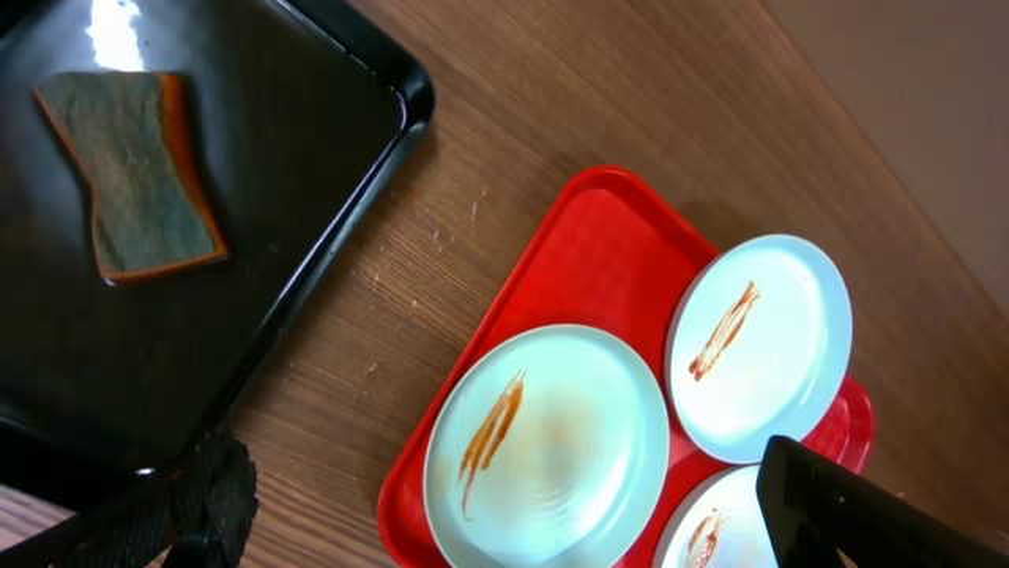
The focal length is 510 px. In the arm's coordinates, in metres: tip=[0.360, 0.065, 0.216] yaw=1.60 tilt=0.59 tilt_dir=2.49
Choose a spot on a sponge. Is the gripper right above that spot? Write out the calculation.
Sponge: at (134, 190)
Going straight down, the gripper lands at: (354, 335)
Offset right in the picture ≈ -0.103 m
Offset up in the picture ≈ 0.073 m
Picture right, in the arm's axes = (cos(yaw), sin(yaw)) = (cos(1.60), sin(1.60)) = (-0.029, 1.000)
Picture up, in the arm's axes = (-sin(yaw), cos(yaw)) = (-1.000, -0.029)
Move = offset right · picture right + offset up · picture up = -0.103 · (-0.029, 1.000) + 0.073 · (-1.000, -0.029) = (-0.070, -0.105) m
Goal = tip + move = (0.360, 0.065) + (-0.070, -0.105) = (0.290, -0.040) m
Distance to move = √((-0.070)² + (-0.105)²) = 0.126 m
Lined up (within 0.02 m)? 0.126 ≥ 0.02, so no
